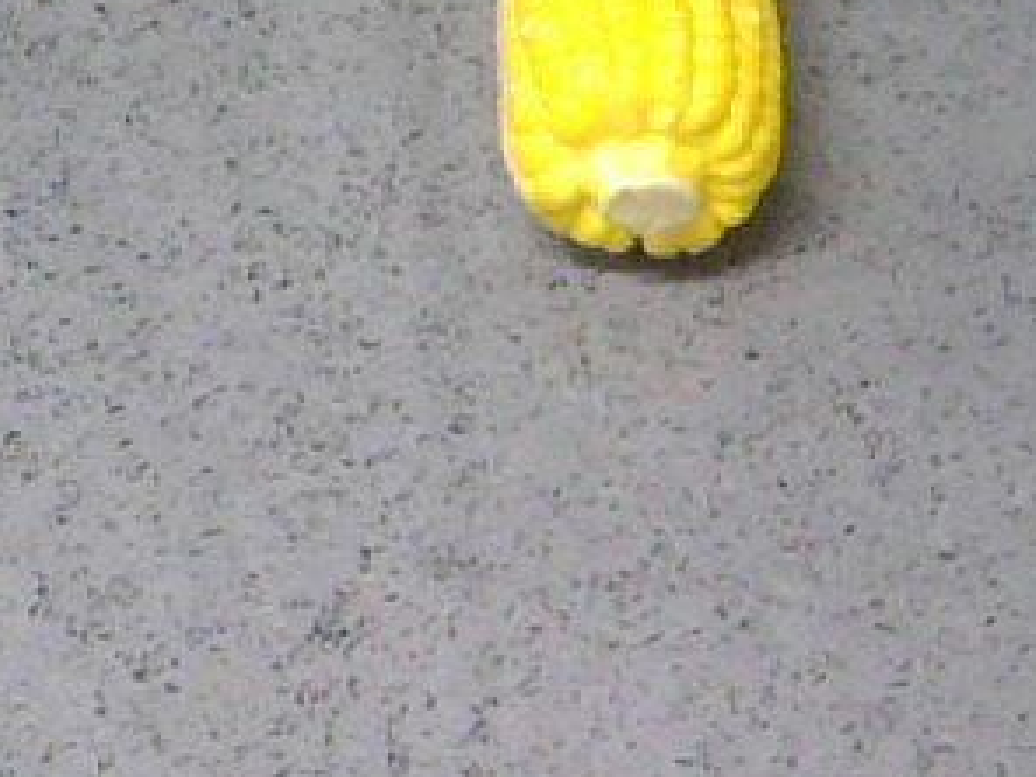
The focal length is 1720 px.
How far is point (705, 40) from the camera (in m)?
0.297
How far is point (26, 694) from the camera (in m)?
0.280
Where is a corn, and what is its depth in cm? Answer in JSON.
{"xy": [642, 75], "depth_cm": 29.3}
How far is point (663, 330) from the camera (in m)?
0.317
